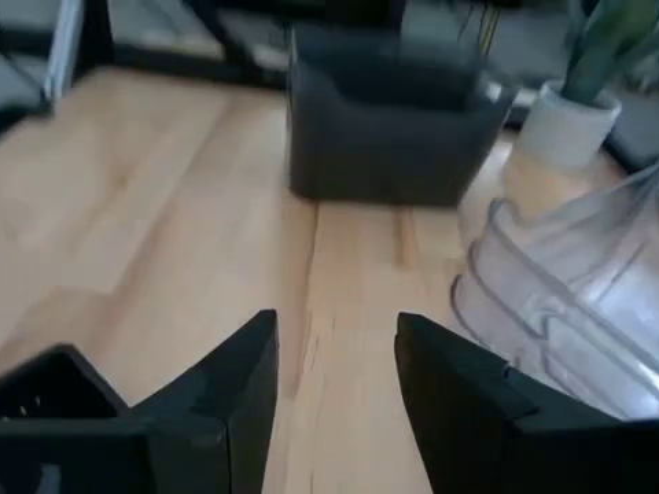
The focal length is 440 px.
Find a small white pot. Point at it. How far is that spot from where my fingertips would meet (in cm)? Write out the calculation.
Where the fingertips would meet: pixel (344, 325), depth ≈ 10.9 cm
Small white pot: pixel (567, 128), depth ≈ 53.4 cm
Forward = object depth - fingertip depth = 53.4 - 10.9 = 42.5 cm
Right of the fingertips ≈ 31.3 cm
Down from the fingertips ≈ -16.6 cm
Straight-line distance = √(forward² + right² + down²) = √(42.5² + 31.3² + (-16.6)²) = 55.3 cm
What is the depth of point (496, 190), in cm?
49.1
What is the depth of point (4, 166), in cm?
41.8
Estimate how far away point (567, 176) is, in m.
0.540
